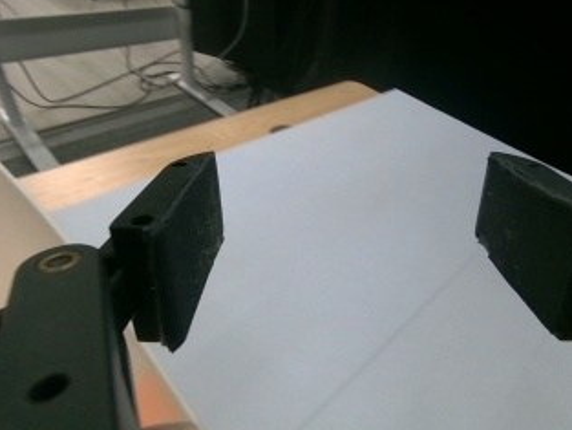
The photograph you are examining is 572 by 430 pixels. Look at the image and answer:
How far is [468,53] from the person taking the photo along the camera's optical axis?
1.129m

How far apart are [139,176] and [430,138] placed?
40.8 cm

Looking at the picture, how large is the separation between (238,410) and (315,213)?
21.6cm

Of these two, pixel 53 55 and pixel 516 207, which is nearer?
pixel 516 207

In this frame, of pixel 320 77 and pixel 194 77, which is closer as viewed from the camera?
pixel 320 77

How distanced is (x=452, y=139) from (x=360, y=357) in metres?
0.414

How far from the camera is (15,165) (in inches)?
61.44

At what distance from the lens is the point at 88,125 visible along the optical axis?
1830mm

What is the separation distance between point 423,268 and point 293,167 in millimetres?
200

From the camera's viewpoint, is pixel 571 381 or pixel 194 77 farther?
pixel 194 77

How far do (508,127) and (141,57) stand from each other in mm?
2157

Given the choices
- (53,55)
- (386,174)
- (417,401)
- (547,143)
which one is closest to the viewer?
(417,401)

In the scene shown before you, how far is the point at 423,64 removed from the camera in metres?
1.345

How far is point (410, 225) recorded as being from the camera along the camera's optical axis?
1.390ft

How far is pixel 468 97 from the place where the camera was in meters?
1.180

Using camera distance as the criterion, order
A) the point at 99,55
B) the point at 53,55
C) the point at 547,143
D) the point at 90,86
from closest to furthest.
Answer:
the point at 547,143, the point at 53,55, the point at 90,86, the point at 99,55

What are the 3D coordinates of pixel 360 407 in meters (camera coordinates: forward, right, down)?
(0.272, 0.053, 0.134)

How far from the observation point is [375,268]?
0.373m

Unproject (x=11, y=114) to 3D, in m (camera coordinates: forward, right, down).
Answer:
(1.659, -1.068, -0.395)

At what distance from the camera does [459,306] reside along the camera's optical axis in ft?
1.132

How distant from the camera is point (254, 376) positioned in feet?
0.936

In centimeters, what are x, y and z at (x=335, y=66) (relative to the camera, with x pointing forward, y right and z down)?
(169.1, 21.5, -63.7)

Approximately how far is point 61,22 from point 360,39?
3.823ft
